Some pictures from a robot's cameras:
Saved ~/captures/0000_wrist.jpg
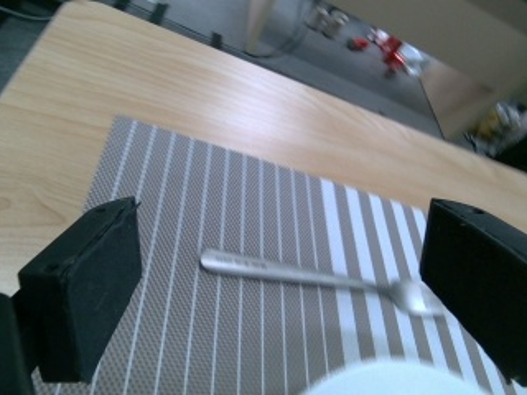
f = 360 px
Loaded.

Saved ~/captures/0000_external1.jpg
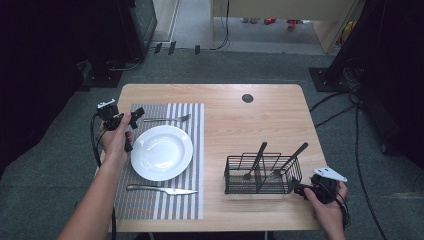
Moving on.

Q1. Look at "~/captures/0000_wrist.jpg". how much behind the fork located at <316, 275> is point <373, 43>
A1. roughly 207.8 cm

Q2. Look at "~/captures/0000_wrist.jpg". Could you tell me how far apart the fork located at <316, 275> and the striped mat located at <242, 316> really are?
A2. roughly 5.5 cm

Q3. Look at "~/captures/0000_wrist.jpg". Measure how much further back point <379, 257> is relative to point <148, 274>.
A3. roughly 7.8 cm

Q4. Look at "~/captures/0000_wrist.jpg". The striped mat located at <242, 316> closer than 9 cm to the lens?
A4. nope

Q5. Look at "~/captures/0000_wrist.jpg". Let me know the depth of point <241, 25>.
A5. roughly 179.4 cm

